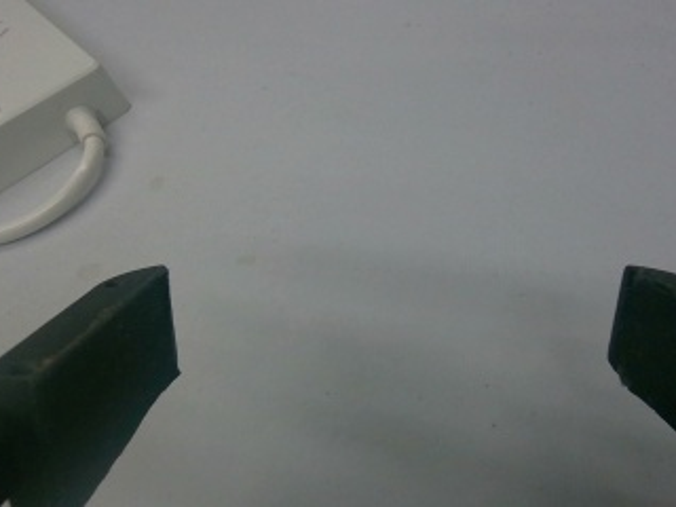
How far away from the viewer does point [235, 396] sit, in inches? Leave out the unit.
5.2

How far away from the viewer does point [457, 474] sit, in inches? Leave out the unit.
4.4

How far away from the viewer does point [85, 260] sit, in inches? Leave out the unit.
6.6

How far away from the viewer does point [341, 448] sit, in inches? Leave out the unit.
4.7

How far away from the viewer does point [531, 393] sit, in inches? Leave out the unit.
4.6

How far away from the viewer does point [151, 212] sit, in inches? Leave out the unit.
6.9

